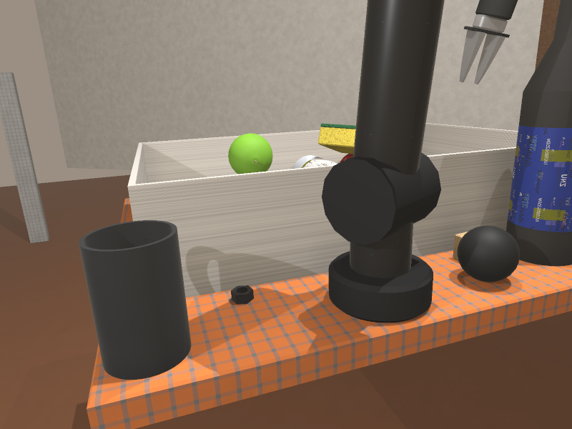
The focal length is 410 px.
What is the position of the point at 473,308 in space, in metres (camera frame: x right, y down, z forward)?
(0.171, 0.086, 0.370)

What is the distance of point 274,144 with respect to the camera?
805 mm

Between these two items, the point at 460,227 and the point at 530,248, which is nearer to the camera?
the point at 530,248

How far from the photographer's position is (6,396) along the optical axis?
1.195 meters

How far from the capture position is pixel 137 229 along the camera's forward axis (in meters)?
0.329

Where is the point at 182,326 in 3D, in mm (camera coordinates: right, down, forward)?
(-79, 86, 311)

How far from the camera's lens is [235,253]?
16.36 inches

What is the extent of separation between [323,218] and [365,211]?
106mm

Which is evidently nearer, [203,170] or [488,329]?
[488,329]

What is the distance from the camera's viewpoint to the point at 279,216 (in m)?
0.420

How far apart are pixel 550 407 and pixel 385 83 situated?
1158 mm

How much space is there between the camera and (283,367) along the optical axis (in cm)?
31.4

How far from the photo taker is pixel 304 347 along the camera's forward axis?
32.3 centimetres

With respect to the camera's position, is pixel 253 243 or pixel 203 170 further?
pixel 203 170

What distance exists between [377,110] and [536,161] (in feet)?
0.744

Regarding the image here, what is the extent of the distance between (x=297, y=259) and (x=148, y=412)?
0.209 meters

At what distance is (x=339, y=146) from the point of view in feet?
2.319
